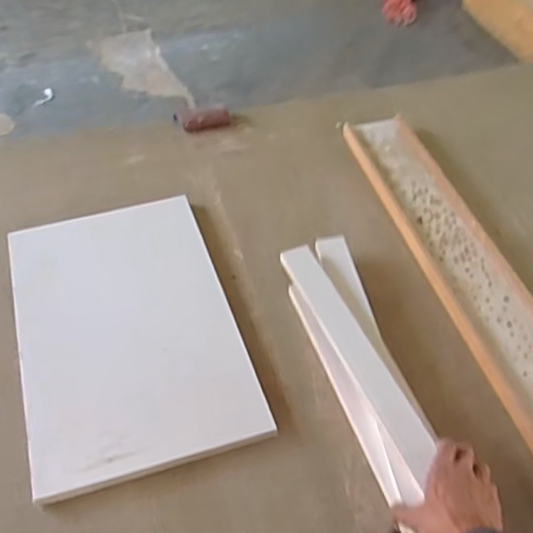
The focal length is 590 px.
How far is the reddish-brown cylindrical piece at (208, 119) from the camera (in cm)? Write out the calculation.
Edges: (179, 123), (231, 114)
Real size ≈ 10.8 cm
Size in pixels = √((231 − 179)² + (123 − 114)²) = 53 px
Distance = focal length × real size ÷ size in pixels = 590 × 10.8 ÷ 53 = 120.2 cm
